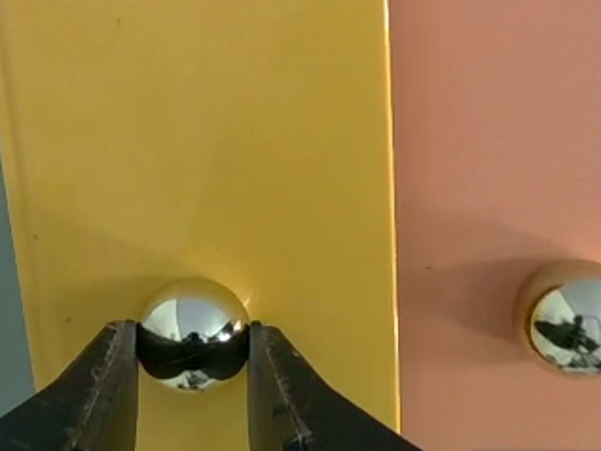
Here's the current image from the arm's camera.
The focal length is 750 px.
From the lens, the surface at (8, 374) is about 7 in away.
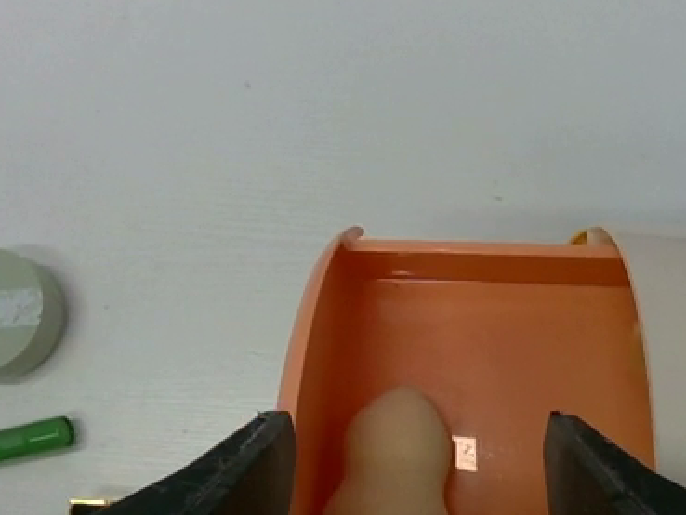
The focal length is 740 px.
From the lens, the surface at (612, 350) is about 9 in away.
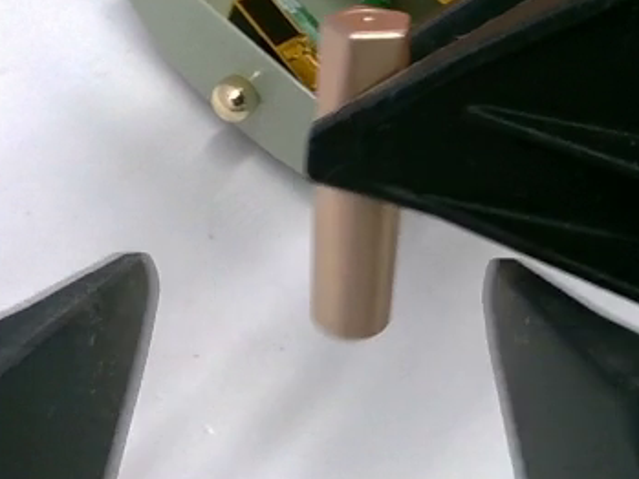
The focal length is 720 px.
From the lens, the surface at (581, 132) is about 5 in away.
